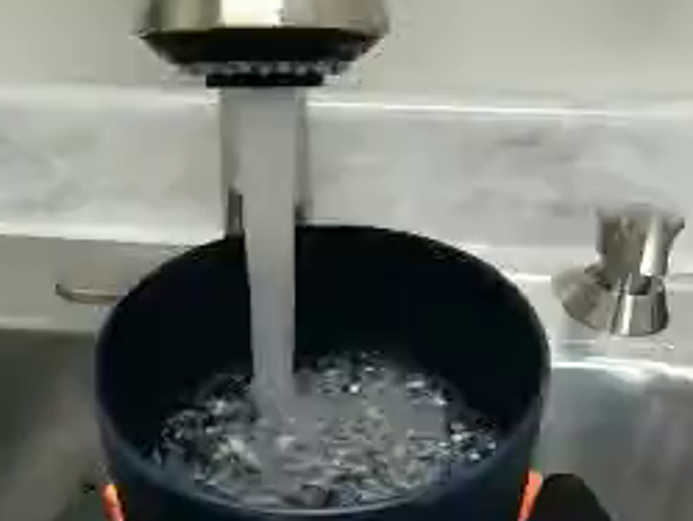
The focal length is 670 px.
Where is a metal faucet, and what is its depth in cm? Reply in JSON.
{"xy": [613, 293], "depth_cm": 35.6}
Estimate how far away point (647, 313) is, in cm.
34.9
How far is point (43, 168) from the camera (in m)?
0.457
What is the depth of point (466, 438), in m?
0.132
